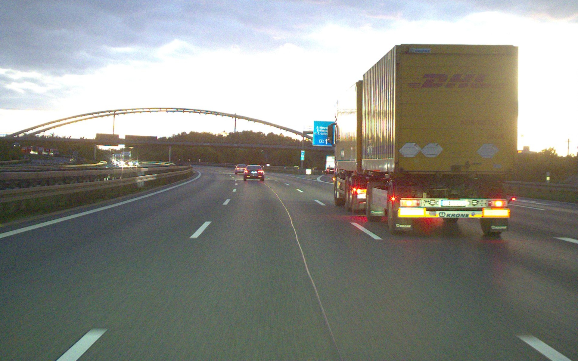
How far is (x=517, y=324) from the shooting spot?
382 inches

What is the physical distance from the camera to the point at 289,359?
790 cm

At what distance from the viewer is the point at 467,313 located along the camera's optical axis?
10.3 meters

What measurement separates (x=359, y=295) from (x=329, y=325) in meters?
2.24

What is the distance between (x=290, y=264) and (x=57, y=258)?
12.0 ft

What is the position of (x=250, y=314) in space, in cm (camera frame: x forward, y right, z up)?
(1024, -36, -136)

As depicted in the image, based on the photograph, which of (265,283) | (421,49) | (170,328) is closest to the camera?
(170,328)

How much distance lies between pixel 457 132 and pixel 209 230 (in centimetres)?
595

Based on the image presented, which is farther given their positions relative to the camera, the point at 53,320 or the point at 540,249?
the point at 540,249

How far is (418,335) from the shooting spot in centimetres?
903

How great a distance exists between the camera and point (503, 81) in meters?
20.0

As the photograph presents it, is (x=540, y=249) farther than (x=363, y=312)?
Yes

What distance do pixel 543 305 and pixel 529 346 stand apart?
252 cm

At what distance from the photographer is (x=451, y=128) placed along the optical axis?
20.0m

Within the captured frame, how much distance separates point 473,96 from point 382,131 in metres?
5.74

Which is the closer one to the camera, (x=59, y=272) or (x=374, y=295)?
(x=374, y=295)

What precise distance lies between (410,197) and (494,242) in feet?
6.05

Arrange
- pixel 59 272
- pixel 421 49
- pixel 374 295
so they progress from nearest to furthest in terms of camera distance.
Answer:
pixel 374 295 < pixel 59 272 < pixel 421 49

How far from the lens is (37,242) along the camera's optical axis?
1858 centimetres

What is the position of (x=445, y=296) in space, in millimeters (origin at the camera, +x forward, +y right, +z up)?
(11737, 1801, -1349)

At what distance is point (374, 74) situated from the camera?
28798 millimetres

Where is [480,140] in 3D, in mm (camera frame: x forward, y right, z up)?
(20050, 3763, 712)

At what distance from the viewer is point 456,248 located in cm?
1833
